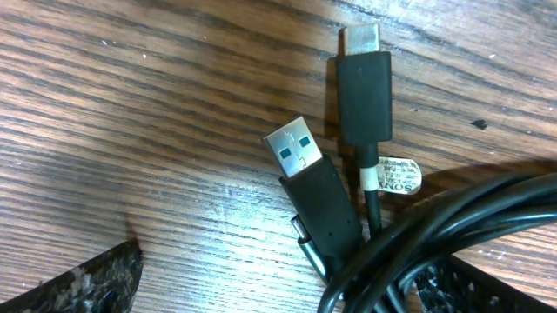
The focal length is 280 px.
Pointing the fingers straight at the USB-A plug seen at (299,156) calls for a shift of 0.006 m right and 0.039 m up.
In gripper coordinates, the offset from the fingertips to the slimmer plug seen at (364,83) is 0.022 m right, 0.058 m up and 0.001 m back.
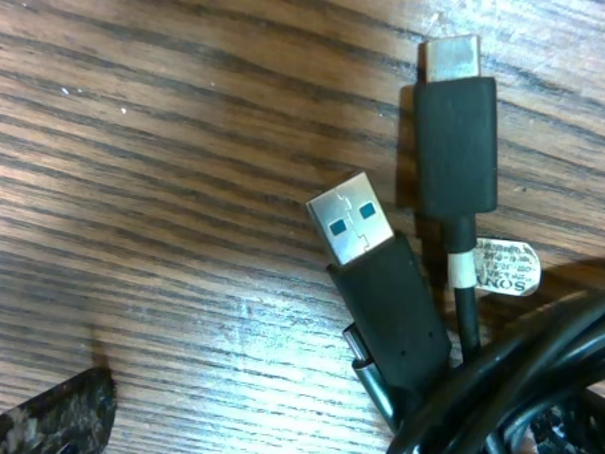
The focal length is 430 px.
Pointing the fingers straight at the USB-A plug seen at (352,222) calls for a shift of 0.006 m right and 0.041 m up.
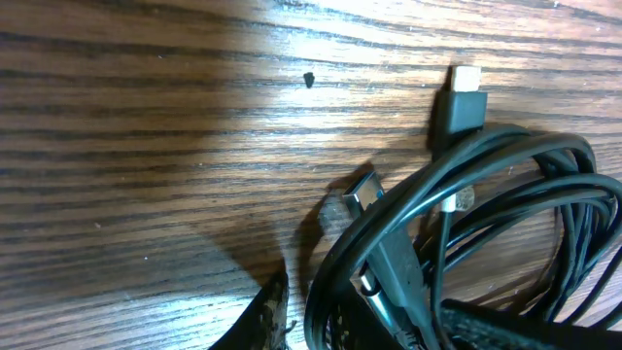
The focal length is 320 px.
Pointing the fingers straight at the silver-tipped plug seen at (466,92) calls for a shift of 0.040 m right and 0.056 m up.
